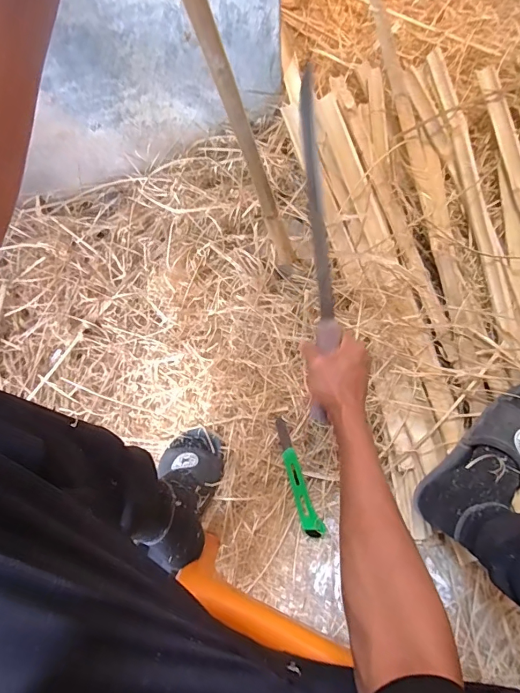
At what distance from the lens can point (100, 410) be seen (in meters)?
0.783

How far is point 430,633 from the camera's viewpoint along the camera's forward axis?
1.017 ft

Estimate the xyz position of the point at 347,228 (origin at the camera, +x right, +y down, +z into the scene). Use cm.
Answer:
(14.6, -19.7, 71.4)

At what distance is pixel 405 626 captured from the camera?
1.043 feet

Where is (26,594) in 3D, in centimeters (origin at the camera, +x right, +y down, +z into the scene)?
(-13.5, 14.4, 24.7)

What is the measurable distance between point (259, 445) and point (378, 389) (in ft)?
0.700

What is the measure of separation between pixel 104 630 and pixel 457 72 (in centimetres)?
103.2

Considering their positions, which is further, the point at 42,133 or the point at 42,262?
the point at 42,262

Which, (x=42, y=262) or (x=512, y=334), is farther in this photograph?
(x=42, y=262)

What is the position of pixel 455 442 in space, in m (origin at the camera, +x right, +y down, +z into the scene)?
(0.302, 0.148, 0.653)

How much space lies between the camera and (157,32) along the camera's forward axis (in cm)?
65.2

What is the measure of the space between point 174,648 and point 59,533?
0.362 feet

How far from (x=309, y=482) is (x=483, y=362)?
336 mm

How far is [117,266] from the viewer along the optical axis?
81.7 cm

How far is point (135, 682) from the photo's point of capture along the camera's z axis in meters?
0.277

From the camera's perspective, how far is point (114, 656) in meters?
0.272

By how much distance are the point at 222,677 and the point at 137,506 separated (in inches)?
8.29

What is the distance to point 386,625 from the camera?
32.4 cm

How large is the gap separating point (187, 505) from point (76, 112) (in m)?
0.655

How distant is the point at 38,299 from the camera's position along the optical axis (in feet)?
2.758

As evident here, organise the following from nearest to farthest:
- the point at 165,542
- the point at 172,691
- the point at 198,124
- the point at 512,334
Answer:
the point at 172,691, the point at 165,542, the point at 512,334, the point at 198,124

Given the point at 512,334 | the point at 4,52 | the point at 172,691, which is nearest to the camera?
the point at 4,52
